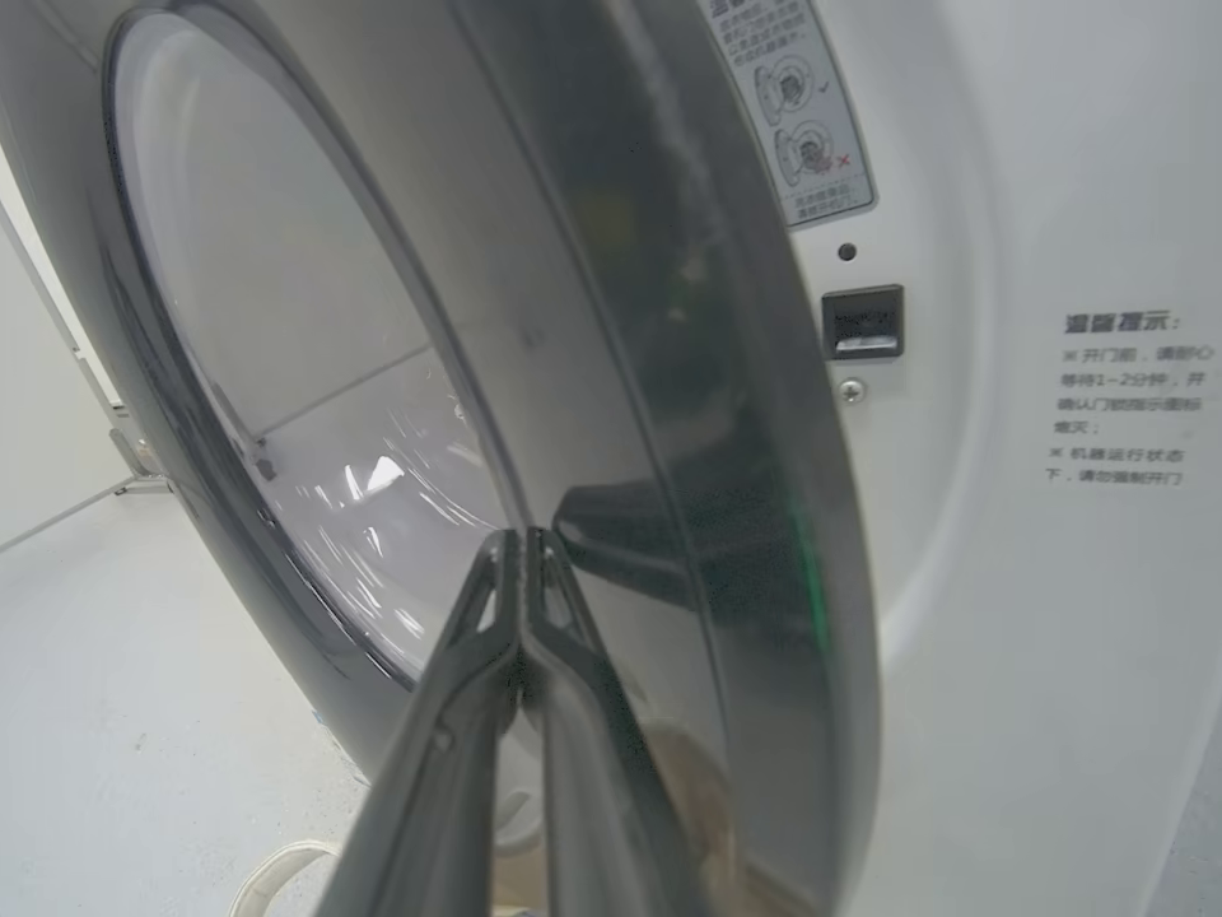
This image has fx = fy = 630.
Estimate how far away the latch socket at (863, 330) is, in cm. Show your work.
Physical size ~ 2.1 cm
Edge pixels: (862, 288), (865, 359)
Size in the image = sqrt((865 - 862)**2 + (359 - 288)**2) = 71 px
Distance = focal length * physical size / size in the image = 630 * 2.1 / 71 = 18.6 cm
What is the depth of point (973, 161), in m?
0.139
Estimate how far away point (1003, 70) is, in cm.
12.8
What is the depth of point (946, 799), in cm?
23.4
